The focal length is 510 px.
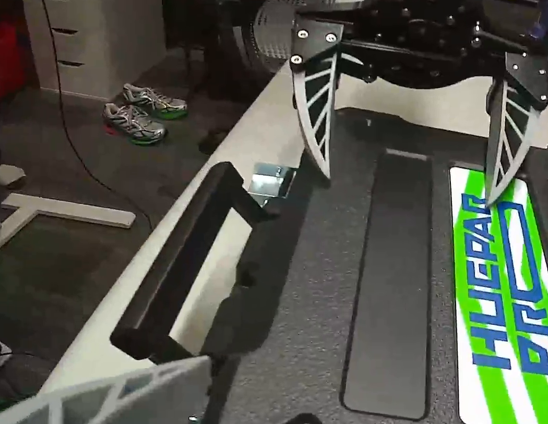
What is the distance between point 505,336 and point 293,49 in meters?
0.176

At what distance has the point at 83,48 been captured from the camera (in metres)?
2.265

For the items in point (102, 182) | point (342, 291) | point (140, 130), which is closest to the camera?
point (342, 291)

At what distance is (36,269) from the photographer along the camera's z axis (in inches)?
61.66

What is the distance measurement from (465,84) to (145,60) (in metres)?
2.212

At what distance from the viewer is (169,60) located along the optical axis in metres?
2.717

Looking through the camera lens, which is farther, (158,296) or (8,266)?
(8,266)

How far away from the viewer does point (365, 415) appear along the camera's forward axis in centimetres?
15.3

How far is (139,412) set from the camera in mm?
89

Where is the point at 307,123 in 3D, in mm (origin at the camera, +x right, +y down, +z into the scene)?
(15, -44, 254)

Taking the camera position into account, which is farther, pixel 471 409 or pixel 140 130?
pixel 140 130

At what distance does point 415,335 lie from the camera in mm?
178

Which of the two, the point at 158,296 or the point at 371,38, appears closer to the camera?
the point at 158,296

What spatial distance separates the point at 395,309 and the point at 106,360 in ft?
0.622

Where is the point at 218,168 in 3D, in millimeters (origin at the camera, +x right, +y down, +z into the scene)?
(-30, -23, 279)

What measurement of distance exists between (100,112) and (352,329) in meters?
2.305

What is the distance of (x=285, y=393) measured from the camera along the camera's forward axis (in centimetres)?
16.0

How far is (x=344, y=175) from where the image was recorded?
25.5 centimetres

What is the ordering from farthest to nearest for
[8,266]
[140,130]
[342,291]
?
[140,130] > [8,266] > [342,291]

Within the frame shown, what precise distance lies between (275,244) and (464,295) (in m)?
0.084

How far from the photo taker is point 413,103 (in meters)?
0.570

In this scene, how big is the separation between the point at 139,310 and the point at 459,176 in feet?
0.559

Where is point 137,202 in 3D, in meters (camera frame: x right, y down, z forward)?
(-0.469, -0.035, 1.814)
